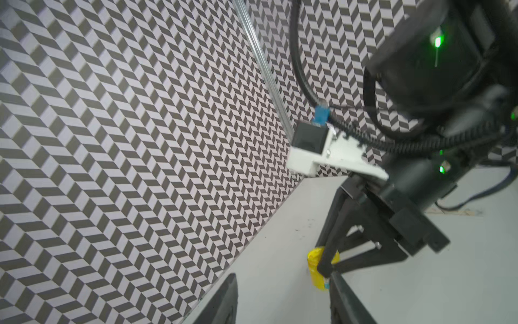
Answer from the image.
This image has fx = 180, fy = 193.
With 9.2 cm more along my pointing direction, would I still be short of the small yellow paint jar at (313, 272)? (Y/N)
N

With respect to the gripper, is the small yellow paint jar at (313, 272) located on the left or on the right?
Right

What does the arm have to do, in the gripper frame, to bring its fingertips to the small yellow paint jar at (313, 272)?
4.2 cm to the right, then 9.1 cm down, then 7.0 cm forward

